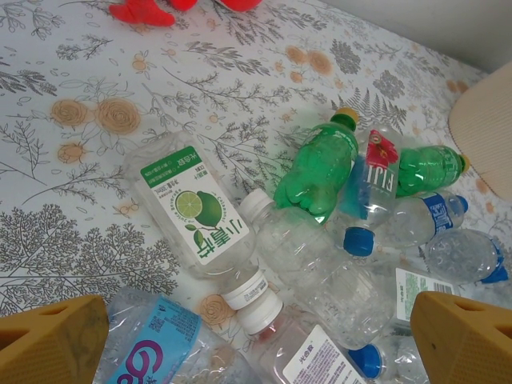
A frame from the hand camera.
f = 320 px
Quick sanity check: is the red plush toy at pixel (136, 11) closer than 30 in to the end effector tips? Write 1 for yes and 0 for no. 1
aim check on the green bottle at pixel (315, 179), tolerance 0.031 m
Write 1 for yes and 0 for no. 0
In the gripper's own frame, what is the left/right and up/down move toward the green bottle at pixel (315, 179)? 5.7 cm right, 5.0 cm down.
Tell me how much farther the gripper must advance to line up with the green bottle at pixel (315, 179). Roughly 21.6 cm.
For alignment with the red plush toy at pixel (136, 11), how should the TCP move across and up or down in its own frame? 12.7 cm left, 10.3 cm up.
